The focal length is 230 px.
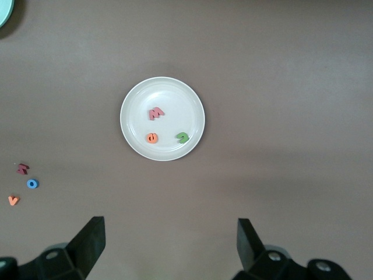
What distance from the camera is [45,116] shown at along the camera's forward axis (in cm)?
55.2

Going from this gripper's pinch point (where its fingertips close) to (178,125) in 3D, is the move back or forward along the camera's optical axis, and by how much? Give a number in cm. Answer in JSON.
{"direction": "forward", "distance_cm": 38.7}

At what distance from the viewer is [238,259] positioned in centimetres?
63.2

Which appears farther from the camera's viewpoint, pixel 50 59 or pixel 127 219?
pixel 127 219

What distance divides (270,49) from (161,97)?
28.0 cm

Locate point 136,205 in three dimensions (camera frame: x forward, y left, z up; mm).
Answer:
(599, 136, -172)

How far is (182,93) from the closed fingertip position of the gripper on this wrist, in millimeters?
404

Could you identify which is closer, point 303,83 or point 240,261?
point 303,83

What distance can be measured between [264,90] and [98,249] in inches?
19.93

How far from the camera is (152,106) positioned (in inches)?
21.33

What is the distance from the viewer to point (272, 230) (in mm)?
613

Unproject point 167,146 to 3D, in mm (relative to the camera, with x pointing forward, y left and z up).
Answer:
(561, 52, -14)

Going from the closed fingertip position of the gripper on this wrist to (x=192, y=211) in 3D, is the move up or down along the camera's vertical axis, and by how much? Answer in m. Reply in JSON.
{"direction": "down", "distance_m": 0.129}

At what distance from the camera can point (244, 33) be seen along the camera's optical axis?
51.8 centimetres

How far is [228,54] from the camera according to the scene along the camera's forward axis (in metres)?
0.526

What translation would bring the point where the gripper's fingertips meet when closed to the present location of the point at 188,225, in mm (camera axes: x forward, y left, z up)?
(447, -14, -171)

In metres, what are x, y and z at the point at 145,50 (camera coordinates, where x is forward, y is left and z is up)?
(0.524, 0.099, 0.209)

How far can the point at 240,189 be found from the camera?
0.591 m

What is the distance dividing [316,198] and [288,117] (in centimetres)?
23.3

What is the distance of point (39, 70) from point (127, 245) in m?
0.503

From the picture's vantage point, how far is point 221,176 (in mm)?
583

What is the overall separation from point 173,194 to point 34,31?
0.510 meters

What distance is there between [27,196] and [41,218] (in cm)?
6.9

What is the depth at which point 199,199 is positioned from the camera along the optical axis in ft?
1.954

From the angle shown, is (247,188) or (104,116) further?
(247,188)
